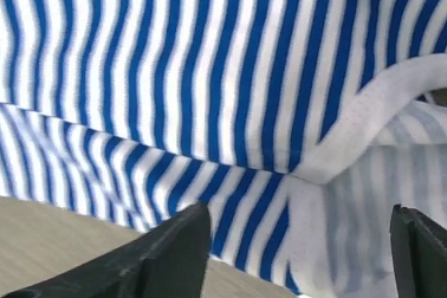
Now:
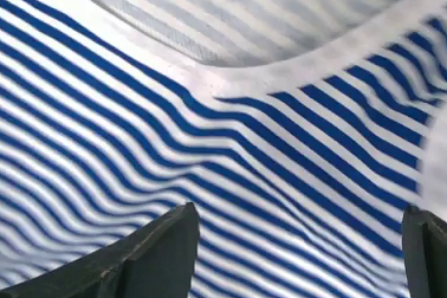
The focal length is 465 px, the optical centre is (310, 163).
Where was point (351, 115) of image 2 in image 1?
out of view
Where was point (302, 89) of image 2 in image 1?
out of view
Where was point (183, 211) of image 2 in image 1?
on the gripper
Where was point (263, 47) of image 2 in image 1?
out of view
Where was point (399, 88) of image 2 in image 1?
out of view
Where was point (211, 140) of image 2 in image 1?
out of view
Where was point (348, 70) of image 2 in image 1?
out of view
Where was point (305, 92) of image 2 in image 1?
out of view
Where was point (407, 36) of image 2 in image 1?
out of view
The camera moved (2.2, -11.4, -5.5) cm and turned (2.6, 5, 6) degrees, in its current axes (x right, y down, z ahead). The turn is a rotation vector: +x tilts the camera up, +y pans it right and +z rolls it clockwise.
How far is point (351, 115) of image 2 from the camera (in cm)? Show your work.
Match in image 1: out of view, so can't triangulate
Depth ≈ 20.4 cm
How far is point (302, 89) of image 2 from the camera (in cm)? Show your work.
Match in image 1: out of view, so can't triangulate
Depth ≈ 20.2 cm
